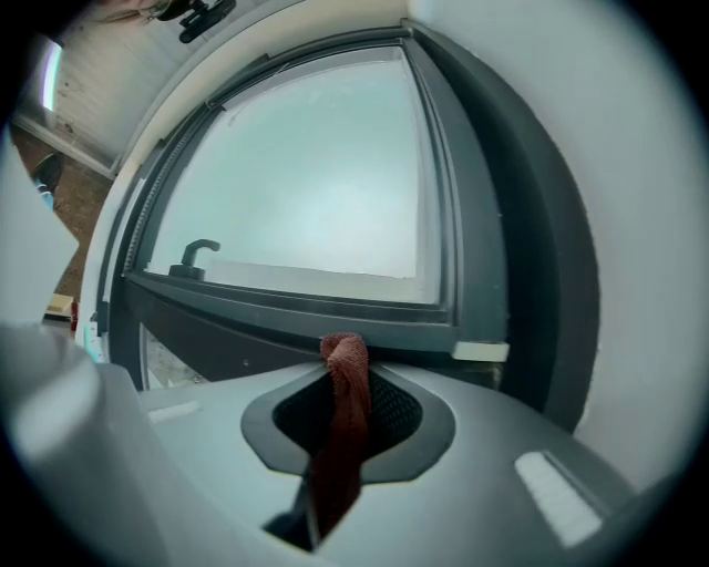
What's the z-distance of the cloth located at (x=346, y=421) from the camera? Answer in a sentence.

I'd say 8cm.

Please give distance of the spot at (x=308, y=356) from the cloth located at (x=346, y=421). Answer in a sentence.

I'd say 5cm.

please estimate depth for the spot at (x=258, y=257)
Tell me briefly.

22cm, roughly.

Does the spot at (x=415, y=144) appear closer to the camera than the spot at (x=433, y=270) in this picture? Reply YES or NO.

NO.

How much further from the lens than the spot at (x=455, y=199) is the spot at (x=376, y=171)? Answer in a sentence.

I'd say 12cm.

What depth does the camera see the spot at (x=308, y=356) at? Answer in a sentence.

I'd estimate 11cm.

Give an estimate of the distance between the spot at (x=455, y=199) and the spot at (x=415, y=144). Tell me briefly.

approx 18cm

